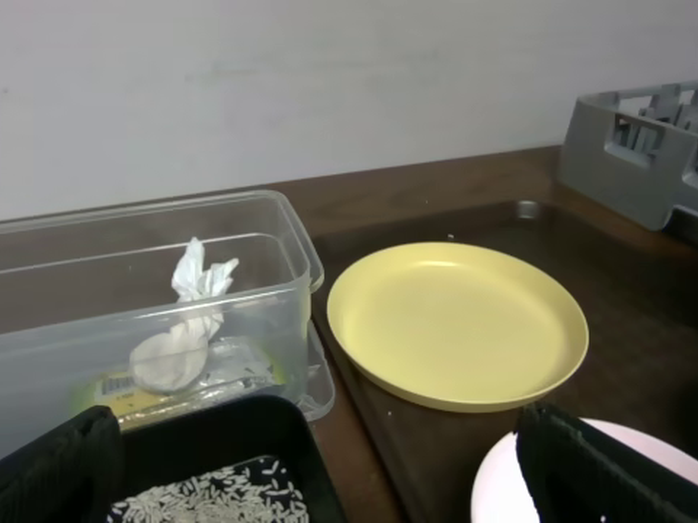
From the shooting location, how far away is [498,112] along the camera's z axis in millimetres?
659

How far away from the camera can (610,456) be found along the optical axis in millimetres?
72

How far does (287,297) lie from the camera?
0.246 meters

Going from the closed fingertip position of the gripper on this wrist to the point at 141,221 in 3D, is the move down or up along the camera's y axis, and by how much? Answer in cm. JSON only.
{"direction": "up", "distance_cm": 6.2}

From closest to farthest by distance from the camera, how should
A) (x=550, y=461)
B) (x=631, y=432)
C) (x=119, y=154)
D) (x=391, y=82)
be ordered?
(x=550, y=461), (x=631, y=432), (x=119, y=154), (x=391, y=82)

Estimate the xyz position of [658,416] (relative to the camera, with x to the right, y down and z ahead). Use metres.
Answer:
(0.188, 0.095, 0.299)

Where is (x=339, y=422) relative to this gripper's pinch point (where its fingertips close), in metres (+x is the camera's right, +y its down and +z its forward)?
(0.001, 0.065, 0.196)

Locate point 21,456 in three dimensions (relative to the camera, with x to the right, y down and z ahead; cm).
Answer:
(-5.1, 3.1, 7.0)

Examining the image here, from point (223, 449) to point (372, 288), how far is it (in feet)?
0.609

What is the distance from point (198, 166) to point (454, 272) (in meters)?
0.336

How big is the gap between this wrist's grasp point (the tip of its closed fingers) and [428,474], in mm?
194

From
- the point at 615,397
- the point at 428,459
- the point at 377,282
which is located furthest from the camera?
the point at 377,282

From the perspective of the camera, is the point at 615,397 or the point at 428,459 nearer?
the point at 428,459

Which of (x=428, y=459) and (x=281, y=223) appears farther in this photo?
(x=281, y=223)

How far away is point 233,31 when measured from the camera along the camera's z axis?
1.666 feet

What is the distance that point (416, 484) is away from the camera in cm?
25.7

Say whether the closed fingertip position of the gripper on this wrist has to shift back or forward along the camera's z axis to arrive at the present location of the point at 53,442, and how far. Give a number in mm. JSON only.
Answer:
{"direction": "back", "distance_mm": 19}

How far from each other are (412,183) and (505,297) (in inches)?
9.71

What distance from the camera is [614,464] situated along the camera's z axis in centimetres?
6.9

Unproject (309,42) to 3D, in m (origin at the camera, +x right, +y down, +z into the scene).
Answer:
(-0.047, -0.251, 0.539)

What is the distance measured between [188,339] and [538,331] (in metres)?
0.251

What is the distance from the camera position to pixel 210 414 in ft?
0.799

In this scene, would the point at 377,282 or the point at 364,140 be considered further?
the point at 364,140

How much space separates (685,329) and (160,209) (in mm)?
396

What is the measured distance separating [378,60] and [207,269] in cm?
36.3

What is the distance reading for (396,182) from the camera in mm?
605

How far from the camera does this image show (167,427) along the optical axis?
23.7cm
